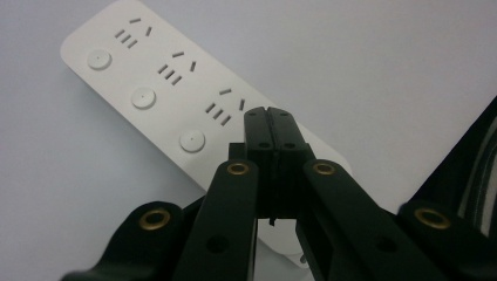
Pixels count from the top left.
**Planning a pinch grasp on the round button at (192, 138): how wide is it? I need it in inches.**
0.6 inches

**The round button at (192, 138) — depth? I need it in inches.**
6.0 inches

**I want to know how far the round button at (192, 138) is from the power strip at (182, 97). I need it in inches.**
1.1 inches

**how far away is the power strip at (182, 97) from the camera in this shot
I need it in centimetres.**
16.0 centimetres

